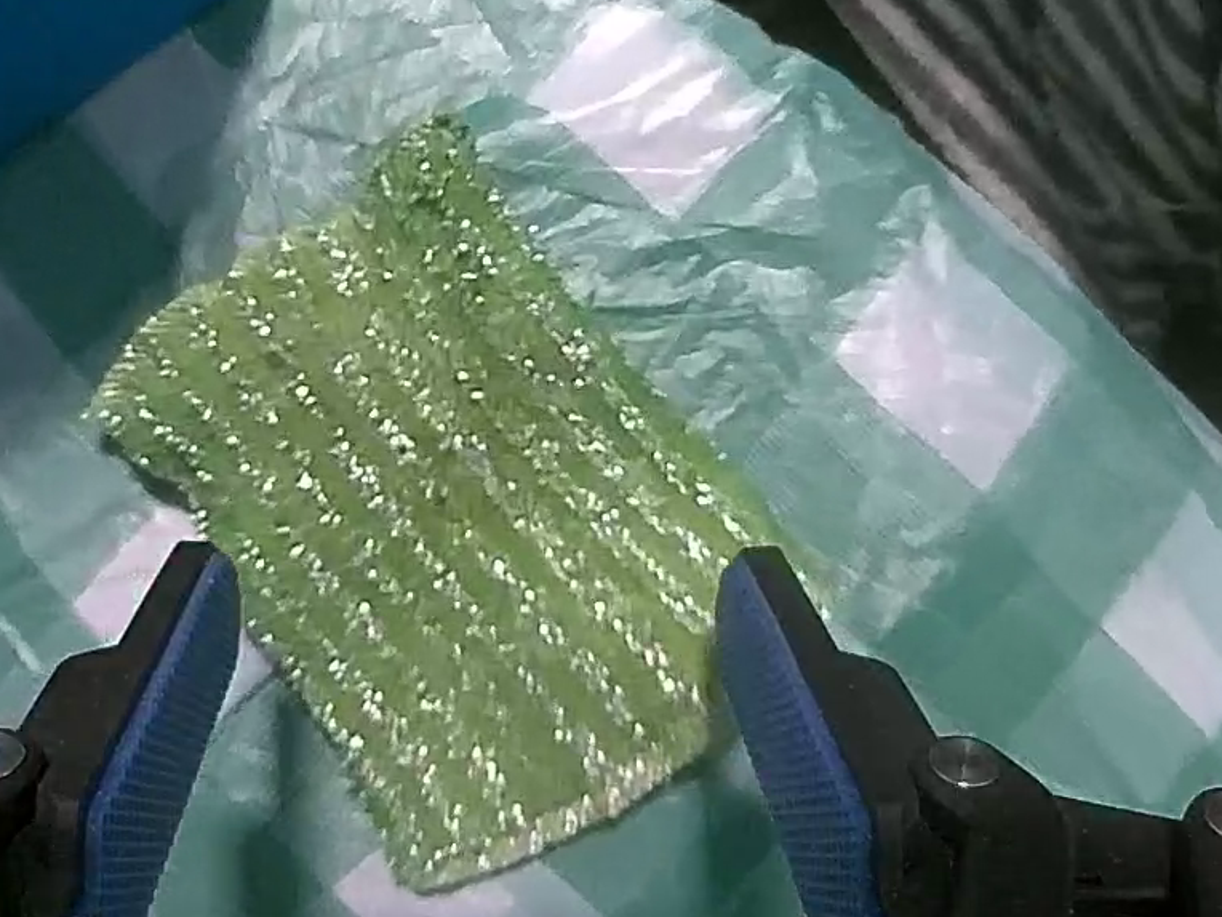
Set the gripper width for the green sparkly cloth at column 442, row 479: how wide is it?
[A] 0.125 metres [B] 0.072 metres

B

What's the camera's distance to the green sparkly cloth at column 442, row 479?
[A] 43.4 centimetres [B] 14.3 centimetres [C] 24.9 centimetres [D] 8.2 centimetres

B

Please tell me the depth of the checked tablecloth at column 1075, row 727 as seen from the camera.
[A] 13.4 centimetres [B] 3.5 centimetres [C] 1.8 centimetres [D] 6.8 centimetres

A

